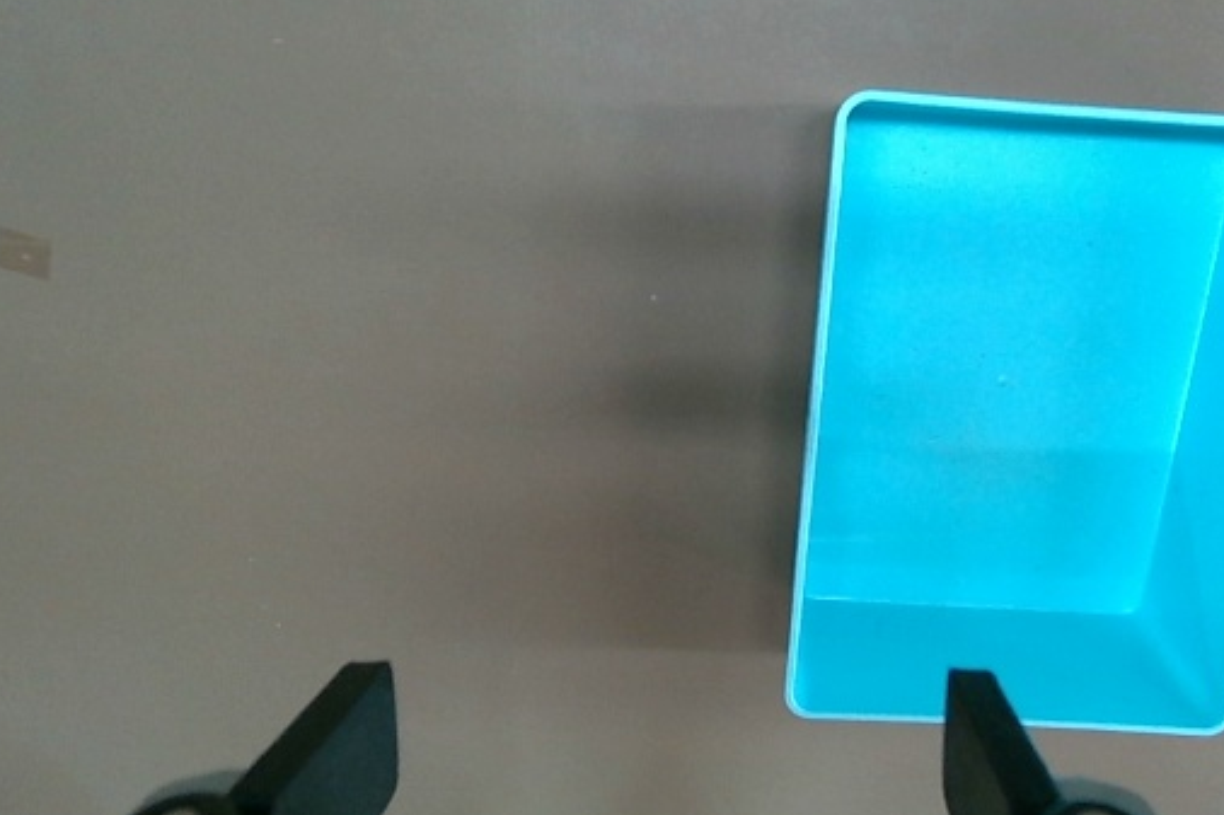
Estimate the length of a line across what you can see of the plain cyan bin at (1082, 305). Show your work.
True span ≈ 32.9 cm
Edges: (1058, 725), (1109, 110)
Span in pixels = √((1109 - 1058)² + (725 - 110)²) = 617 px
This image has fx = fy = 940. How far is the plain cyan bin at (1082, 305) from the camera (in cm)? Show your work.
Distance = focal length · true span / span in pixels = 940 · 32.9 / 617 = 50.1 cm
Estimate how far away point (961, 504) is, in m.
0.57
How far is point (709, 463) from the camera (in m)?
0.56
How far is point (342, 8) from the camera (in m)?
0.48
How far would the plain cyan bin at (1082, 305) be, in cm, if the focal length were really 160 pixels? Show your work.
Distance = focal length · true span / span in pixels = 160 · 32.9 / 617 = 8.5 cm
